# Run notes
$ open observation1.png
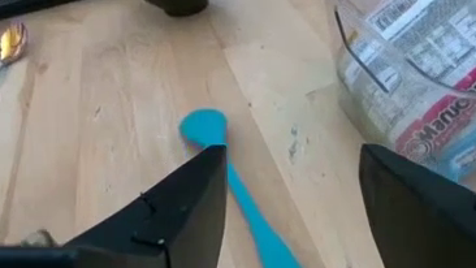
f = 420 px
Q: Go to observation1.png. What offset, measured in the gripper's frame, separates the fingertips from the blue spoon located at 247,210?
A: 13 millimeters left / 105 millimeters down / 120 millimeters forward
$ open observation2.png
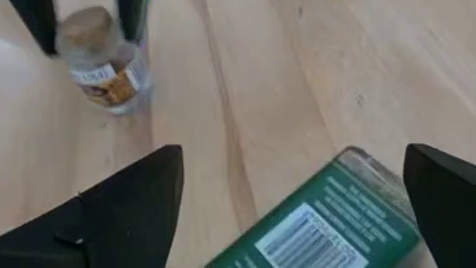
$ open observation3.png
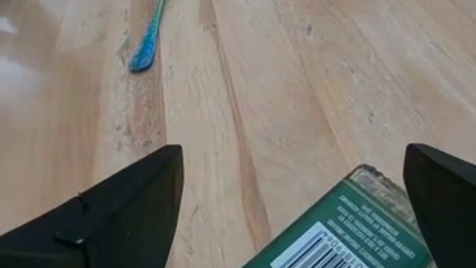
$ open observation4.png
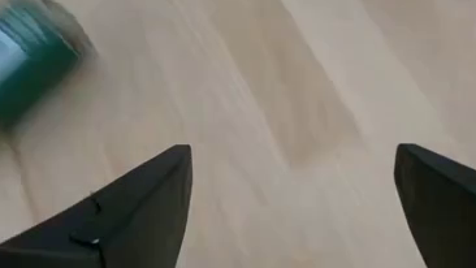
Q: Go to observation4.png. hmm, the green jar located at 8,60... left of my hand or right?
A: left
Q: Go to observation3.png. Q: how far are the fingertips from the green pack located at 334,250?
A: 50 millimeters
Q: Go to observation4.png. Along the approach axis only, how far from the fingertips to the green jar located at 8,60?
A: 119 millimeters
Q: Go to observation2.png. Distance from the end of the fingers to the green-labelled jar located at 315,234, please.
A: 42 millimeters
